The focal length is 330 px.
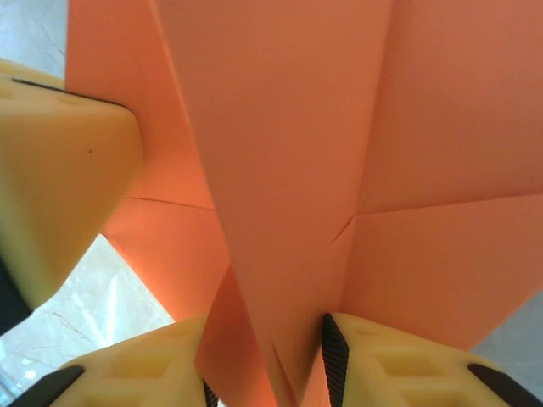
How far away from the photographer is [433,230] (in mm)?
75

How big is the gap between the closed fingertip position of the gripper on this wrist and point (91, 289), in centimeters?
10.3

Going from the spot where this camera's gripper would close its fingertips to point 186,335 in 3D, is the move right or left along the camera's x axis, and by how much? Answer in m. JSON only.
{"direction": "left", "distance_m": 0.020}

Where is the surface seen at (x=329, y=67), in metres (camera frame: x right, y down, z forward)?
(0.012, -0.026, 0.062)

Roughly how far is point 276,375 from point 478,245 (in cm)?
5.5

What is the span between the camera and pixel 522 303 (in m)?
0.071

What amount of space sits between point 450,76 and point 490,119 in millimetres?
12

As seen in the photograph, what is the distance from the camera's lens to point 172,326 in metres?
0.081

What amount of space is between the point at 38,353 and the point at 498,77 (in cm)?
25.4

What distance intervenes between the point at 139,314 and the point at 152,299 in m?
0.013

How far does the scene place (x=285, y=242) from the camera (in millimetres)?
69

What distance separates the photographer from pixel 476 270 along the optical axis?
0.239 ft

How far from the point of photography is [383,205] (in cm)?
7.9

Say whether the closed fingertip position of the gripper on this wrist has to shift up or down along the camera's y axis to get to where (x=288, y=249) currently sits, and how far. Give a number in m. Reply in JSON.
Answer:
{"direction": "up", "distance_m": 0.026}

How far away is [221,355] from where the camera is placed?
76 mm

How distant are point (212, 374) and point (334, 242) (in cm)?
4.1

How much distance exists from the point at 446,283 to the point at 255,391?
53 mm

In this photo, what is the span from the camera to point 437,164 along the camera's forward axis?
72 millimetres

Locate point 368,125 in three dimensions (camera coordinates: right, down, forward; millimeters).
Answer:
(23, -18, 75)

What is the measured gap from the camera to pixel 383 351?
0.069 m

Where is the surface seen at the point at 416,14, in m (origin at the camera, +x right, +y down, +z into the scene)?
(0.030, -0.038, 0.066)

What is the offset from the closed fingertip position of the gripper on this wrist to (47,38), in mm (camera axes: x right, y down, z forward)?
(-86, -99, 33)
